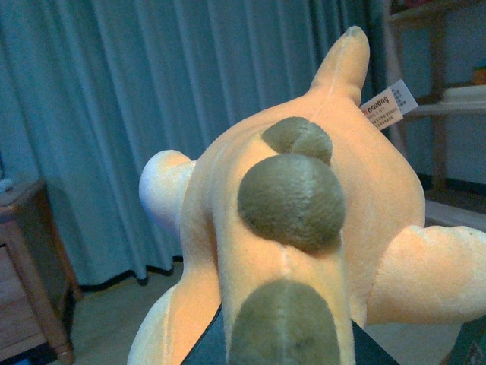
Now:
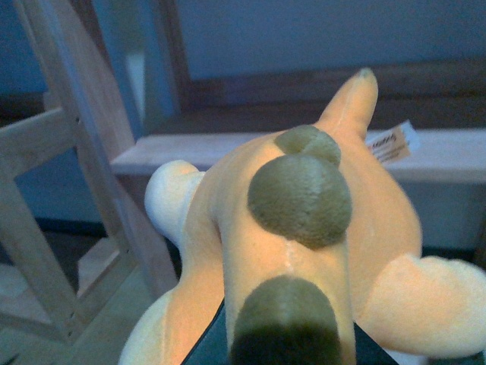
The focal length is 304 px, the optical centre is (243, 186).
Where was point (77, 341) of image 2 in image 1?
out of view
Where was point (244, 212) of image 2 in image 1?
moved
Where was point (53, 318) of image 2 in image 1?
out of view
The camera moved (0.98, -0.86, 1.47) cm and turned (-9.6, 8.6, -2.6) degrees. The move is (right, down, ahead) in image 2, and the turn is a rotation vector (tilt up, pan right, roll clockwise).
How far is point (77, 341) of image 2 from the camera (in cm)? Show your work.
In image 1: out of view, so can't triangulate
Estimated depth ≈ 76.3 cm
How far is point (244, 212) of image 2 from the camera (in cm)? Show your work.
In image 1: it moved, so can't triangulate
Estimated depth ≈ 6.8 cm
